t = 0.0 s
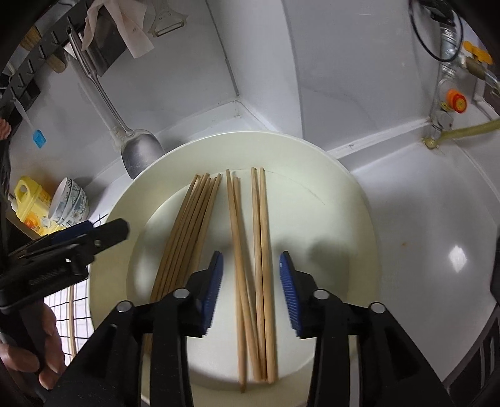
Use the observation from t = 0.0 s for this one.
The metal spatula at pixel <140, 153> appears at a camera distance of 30.7 centimeters.
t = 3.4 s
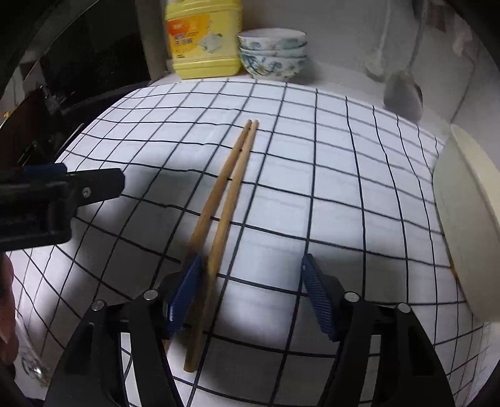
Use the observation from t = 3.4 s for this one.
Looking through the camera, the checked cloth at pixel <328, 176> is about 16.6 centimeters away.
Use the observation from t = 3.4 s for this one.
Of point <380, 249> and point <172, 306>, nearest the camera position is point <172, 306>.
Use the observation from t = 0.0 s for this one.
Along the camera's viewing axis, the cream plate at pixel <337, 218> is 18.0 centimeters out.
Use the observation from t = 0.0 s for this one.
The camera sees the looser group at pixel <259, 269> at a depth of 17.9 centimeters.
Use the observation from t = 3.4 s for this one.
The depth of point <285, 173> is 16.7 centimeters.
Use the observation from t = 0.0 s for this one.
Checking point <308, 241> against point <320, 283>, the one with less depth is point <320, 283>.
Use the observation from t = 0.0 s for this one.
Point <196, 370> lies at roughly 13.5 centimeters from the camera.
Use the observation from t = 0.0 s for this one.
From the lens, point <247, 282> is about 17.7 centimeters away.
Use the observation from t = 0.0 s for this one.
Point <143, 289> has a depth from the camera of 19.7 centimeters.
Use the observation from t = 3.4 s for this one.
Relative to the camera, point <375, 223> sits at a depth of 14.0 centimeters.
